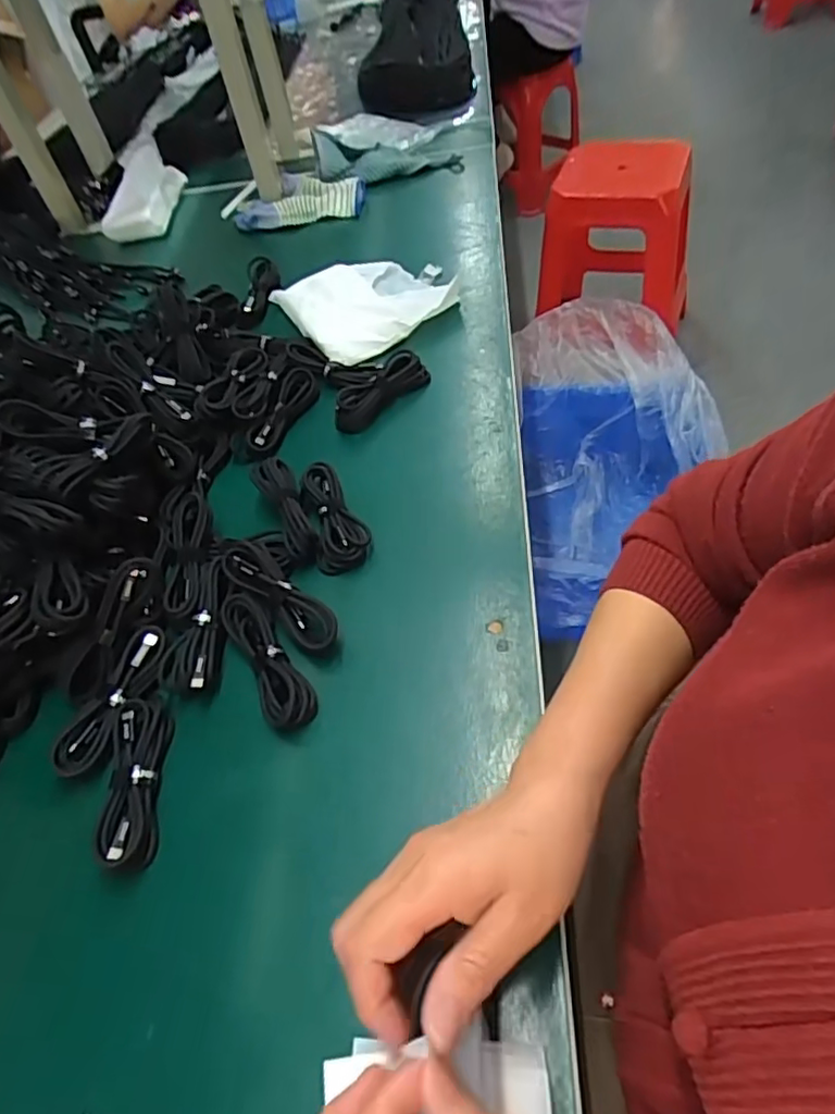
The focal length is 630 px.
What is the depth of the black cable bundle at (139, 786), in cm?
41.3
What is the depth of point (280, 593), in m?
0.458
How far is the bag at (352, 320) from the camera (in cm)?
72.9
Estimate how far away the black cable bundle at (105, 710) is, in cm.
44.6
